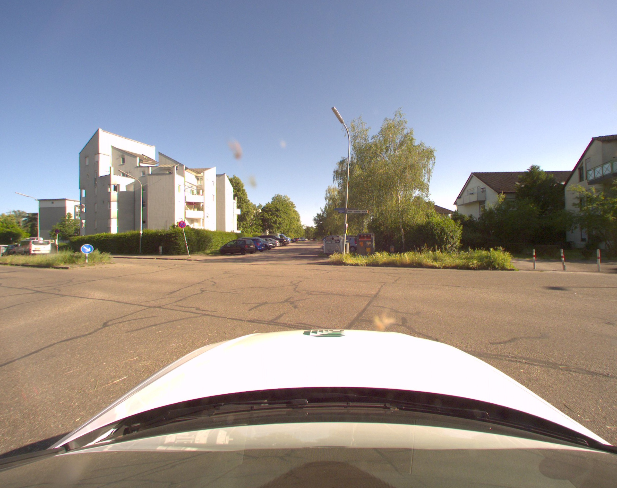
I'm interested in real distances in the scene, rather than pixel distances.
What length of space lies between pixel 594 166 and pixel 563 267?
17140mm

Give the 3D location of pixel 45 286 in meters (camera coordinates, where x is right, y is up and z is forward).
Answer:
(-9.83, -1.56, 9.94)

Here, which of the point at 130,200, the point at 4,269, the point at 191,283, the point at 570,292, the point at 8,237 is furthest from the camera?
the point at 8,237

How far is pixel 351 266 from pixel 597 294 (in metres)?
9.35

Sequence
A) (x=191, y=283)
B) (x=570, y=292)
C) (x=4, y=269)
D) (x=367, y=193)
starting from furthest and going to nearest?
(x=367, y=193), (x=4, y=269), (x=191, y=283), (x=570, y=292)

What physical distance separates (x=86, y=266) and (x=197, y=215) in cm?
2918

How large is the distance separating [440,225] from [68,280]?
20522 millimetres

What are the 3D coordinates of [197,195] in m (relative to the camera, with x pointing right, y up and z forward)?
(-19.21, 8.29, 44.19)

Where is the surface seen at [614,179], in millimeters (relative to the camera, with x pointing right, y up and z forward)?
(23316, 4848, 17705)

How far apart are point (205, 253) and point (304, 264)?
46.6 feet

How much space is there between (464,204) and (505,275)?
33846 mm

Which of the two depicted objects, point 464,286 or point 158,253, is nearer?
point 464,286

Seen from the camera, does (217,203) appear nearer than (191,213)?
No

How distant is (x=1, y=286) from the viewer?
10606mm

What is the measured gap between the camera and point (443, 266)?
41.6 feet

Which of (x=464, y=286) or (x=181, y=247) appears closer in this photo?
(x=464, y=286)

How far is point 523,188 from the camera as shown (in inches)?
1110

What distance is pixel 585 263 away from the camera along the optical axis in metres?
12.2

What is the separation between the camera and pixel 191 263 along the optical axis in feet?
61.2

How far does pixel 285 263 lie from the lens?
56.2ft

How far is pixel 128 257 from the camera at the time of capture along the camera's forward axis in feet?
85.2

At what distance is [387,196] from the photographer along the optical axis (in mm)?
17820

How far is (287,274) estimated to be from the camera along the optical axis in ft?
35.3
